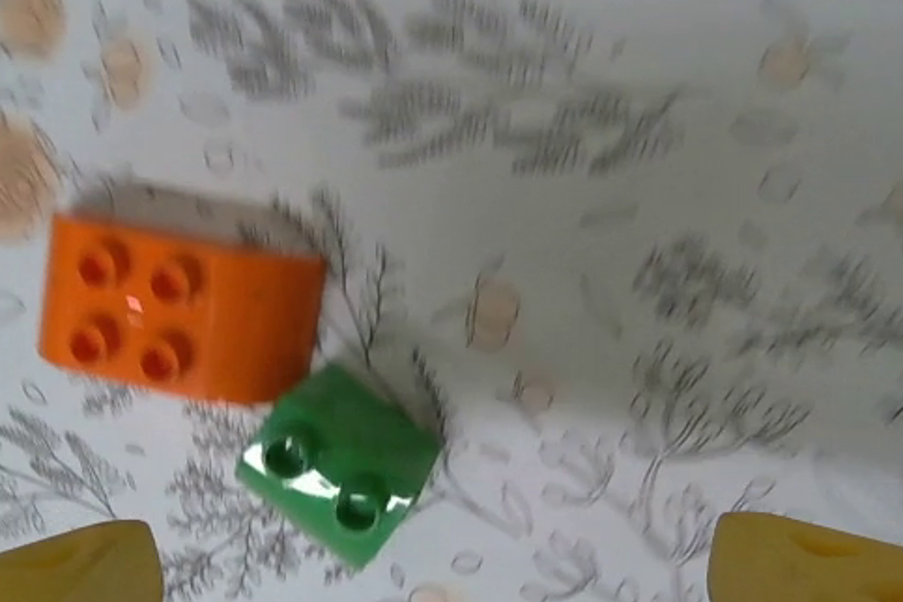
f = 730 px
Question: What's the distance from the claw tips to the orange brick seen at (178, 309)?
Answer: 3.1 inches

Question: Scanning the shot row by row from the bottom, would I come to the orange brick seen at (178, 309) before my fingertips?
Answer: no

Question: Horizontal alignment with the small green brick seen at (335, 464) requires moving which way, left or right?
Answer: left

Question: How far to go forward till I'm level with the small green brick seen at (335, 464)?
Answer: 1.4 inches

